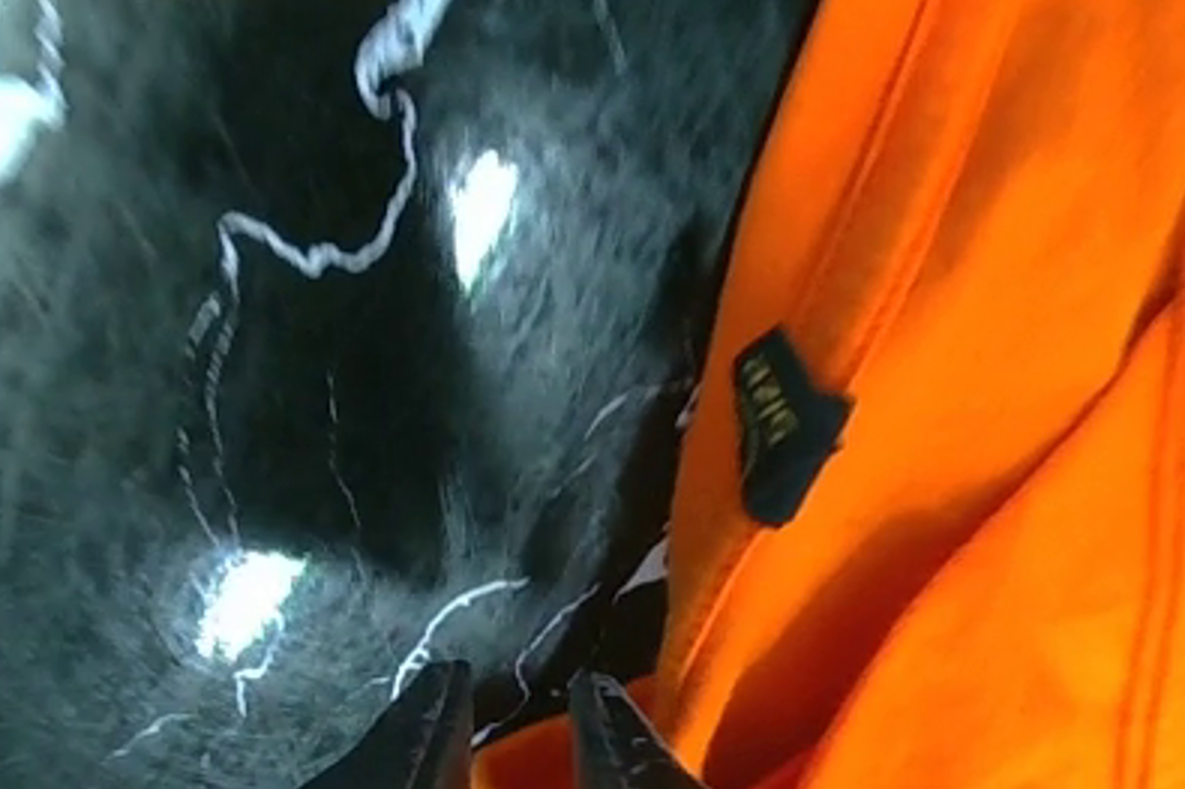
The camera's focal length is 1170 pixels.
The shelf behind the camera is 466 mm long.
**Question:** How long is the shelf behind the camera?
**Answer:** 466 mm

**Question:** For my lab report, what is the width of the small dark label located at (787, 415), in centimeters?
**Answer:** 1.2cm

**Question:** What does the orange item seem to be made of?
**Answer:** It seems to be made of fabric.

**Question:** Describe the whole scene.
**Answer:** A bright orange piece of cloth with a small dark tag lies folded on the right, over a dark, shiny surface with pale, winding veins. Bright patches of light reflect off the surface. The two dark tips of a gripper reach in from the bottom edge.

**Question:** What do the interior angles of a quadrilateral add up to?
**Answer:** They add up to 360 degrees.

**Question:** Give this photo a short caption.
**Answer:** Orange cloth on a dark, glossy surface

